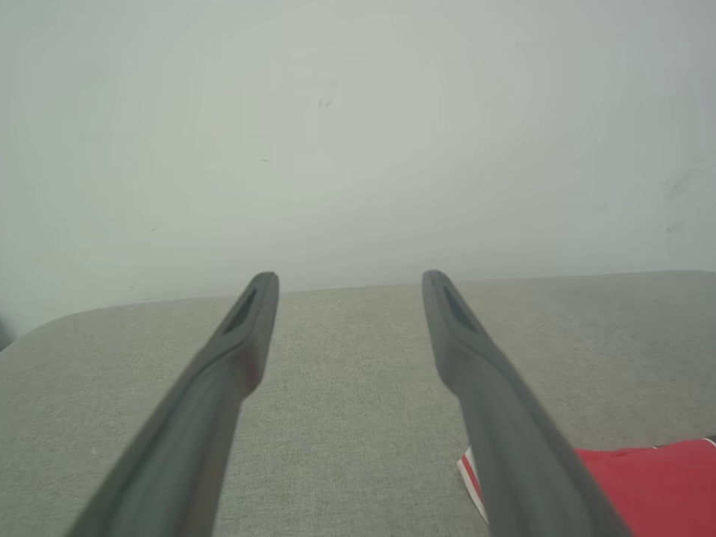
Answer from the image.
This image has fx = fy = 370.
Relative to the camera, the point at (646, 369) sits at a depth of 13.6 inches.
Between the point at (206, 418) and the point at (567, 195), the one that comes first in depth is the point at (206, 418).
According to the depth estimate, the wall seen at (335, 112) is 23.8 inches from the camera.
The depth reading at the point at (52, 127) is 22.7 inches.
